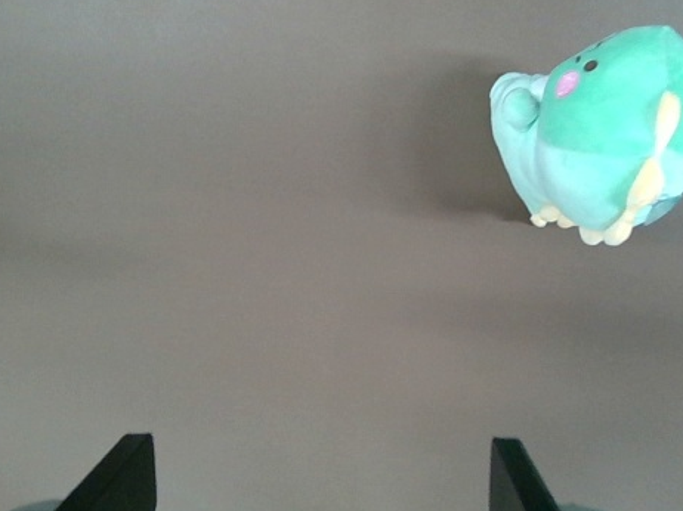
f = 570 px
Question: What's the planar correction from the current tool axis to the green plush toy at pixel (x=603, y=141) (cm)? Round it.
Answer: In the gripper's frame, pointing the fingers straight at the green plush toy at pixel (x=603, y=141) calls for a shift of 15cm to the right and 10cm up.

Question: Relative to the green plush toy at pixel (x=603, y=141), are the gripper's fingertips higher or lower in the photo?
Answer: The gripper's fingertips are lower in the photo.

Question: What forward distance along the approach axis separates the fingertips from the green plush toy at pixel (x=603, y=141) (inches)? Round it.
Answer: That'd be 7in.

